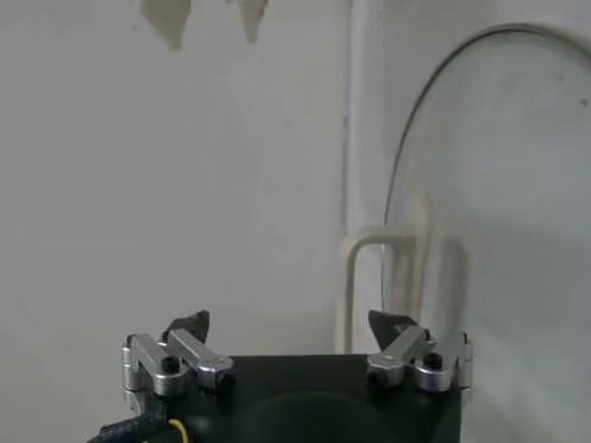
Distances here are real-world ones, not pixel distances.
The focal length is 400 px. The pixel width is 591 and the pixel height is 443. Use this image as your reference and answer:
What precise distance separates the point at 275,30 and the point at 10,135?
426 mm

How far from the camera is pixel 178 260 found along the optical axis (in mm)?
613

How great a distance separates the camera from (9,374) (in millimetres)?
614

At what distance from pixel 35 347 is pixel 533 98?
0.73 m

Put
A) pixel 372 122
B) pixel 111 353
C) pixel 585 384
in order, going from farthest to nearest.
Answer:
pixel 111 353 → pixel 372 122 → pixel 585 384

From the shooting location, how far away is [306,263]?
629 mm

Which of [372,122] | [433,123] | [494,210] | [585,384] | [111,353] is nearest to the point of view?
[585,384]

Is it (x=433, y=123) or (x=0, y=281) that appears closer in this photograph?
(x=433, y=123)

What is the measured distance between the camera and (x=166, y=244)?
60.8 centimetres

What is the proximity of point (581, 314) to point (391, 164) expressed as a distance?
24.5 cm

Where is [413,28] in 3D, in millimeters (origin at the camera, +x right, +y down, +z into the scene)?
(97, -160, 335)

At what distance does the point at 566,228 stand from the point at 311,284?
48.6 centimetres

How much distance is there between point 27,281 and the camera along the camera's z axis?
23.42 inches

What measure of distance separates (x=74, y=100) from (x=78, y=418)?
51.8 cm

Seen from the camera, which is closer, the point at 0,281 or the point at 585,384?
the point at 585,384

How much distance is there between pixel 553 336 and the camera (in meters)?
0.17

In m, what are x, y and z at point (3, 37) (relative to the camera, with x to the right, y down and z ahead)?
(-0.426, -0.268, 0.545)

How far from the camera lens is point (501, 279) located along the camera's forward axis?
20.8cm

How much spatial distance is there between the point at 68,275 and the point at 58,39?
1.164 feet

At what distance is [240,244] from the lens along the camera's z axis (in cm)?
61.7

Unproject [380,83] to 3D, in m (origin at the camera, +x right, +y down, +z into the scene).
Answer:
(0.090, -0.146, 0.428)

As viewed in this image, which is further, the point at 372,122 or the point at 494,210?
the point at 372,122

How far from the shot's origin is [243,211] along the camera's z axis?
24.02 inches
